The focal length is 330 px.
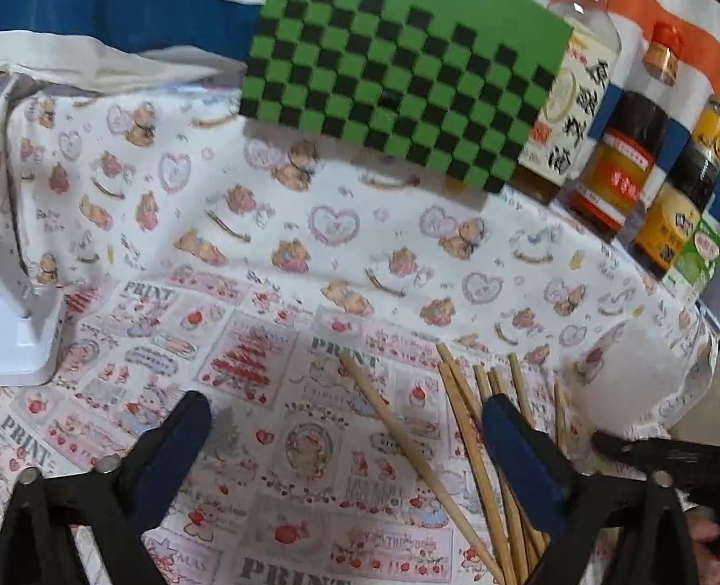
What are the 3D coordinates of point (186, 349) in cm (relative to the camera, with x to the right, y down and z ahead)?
(-11.7, 3.9, 20.0)

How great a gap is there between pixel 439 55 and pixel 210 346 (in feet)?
0.762

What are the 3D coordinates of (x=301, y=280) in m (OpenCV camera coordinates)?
(-0.048, -0.010, 0.268)

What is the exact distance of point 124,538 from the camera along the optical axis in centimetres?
3.9

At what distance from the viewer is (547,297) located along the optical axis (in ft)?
0.872

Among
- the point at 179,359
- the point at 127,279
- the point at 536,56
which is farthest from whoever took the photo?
the point at 127,279

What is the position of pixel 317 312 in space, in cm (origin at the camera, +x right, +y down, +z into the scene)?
(-3.5, 1.6, 27.4)

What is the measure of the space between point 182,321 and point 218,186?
10.2cm

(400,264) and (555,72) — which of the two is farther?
(400,264)

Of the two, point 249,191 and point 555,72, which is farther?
point 249,191

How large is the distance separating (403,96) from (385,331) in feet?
0.616

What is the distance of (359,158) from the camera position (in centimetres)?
20.6

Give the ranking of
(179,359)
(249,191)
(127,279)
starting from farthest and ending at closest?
1. (127,279)
2. (249,191)
3. (179,359)

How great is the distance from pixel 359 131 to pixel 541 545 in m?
0.293

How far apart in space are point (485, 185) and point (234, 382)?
203 millimetres

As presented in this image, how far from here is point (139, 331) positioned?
0.202m

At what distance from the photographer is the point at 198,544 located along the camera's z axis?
110 mm

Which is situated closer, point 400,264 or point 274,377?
point 274,377

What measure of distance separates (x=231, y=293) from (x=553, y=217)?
267 millimetres

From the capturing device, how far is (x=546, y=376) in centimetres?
30.6

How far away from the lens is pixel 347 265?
25.7 cm

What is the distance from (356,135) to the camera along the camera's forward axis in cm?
18.0

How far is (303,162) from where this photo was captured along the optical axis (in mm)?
210
